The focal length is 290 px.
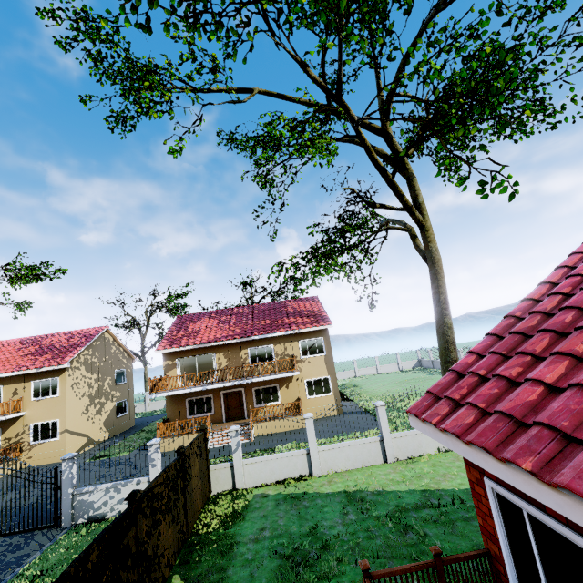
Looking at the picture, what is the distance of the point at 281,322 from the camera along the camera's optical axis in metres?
24.0

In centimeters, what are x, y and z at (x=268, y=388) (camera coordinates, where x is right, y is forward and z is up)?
(-177, 2223, -740)

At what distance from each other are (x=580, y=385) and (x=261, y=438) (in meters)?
18.8

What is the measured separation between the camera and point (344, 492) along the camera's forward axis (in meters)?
10.1

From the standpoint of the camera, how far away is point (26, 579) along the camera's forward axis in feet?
26.7

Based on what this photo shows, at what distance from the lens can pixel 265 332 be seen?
22562 mm

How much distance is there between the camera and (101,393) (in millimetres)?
25781

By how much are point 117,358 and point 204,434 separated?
72.4 ft

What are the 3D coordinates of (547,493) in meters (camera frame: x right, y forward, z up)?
(2.15, 2.45, -1.70)

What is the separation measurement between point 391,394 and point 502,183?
2176cm

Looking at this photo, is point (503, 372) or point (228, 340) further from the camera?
point (228, 340)

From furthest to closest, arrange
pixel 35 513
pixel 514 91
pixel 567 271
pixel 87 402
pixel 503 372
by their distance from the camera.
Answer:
pixel 87 402 → pixel 514 91 → pixel 35 513 → pixel 567 271 → pixel 503 372

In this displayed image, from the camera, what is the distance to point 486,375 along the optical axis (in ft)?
14.1

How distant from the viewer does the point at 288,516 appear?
360 inches

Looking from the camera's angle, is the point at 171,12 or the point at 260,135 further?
the point at 260,135

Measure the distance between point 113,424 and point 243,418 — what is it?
14079mm

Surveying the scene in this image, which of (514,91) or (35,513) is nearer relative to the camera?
(35,513)

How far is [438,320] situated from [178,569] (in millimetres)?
17548

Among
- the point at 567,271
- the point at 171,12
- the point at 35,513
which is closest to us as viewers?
the point at 567,271

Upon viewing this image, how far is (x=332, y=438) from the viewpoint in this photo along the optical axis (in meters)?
16.5

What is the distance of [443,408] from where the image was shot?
4.27 meters

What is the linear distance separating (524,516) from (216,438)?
1854 cm

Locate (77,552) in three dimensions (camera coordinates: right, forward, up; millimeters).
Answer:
(-6716, 9164, -8205)
